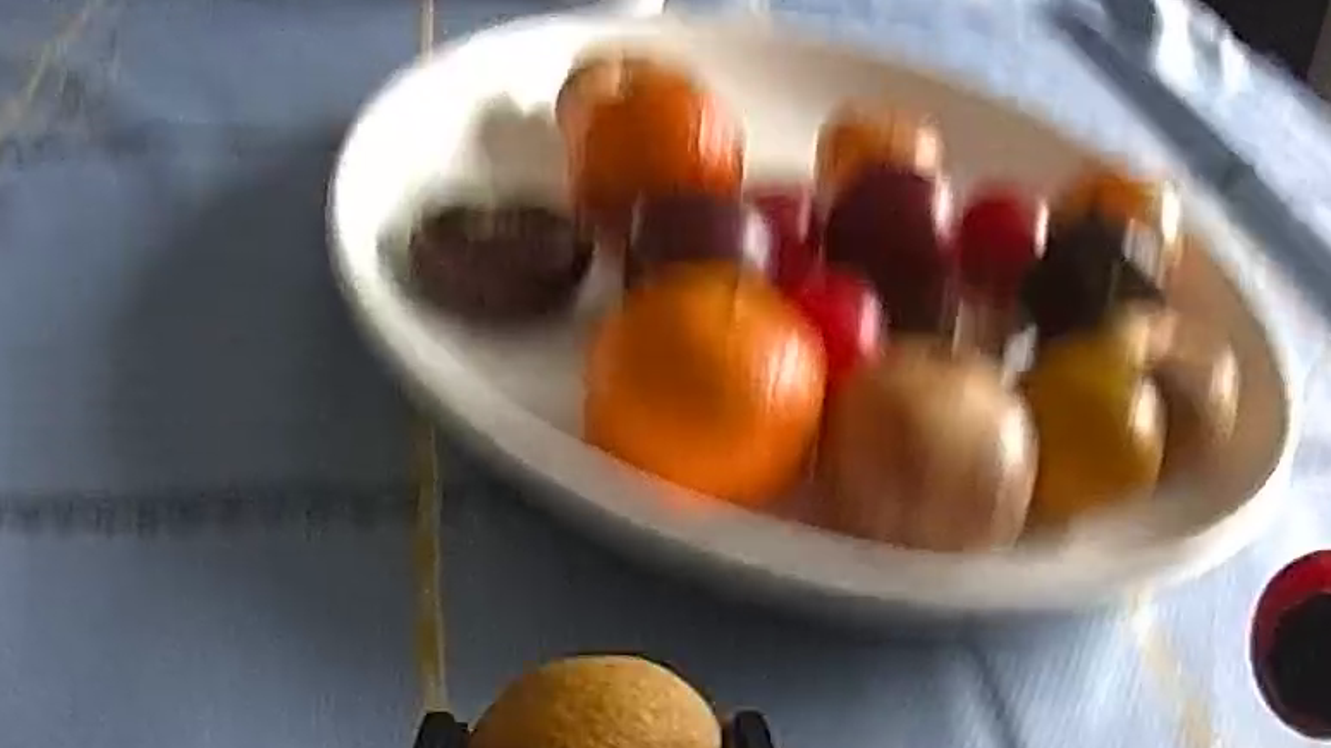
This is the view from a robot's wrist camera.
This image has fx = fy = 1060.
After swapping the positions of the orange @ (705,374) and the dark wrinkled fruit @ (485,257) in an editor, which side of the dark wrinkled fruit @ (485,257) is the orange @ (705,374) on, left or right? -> left
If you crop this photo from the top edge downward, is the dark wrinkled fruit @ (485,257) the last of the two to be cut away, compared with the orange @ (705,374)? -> no
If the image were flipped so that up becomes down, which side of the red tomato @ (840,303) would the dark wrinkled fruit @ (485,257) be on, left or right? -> left
